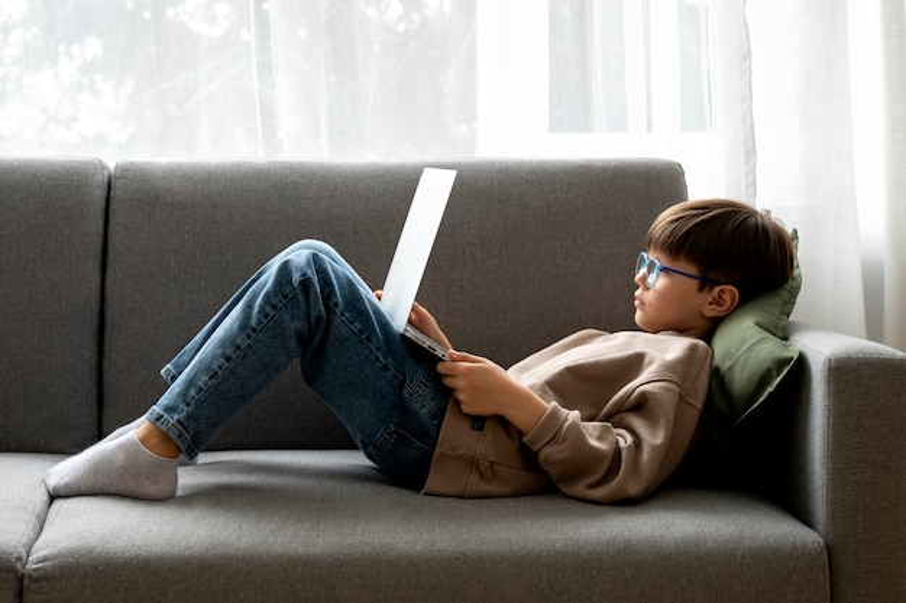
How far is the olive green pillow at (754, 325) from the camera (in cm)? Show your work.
Edges: (794, 229), (703, 436)
Actual size ≈ 35.7 cm
Size in pixels = √((794 - 703)² + (436 - 229)²) = 226 px
Focal length ≈ 1190 px
Depth = focal length × actual size / size in pixels = 1190 × 35.7 / 226 = 188.0 cm
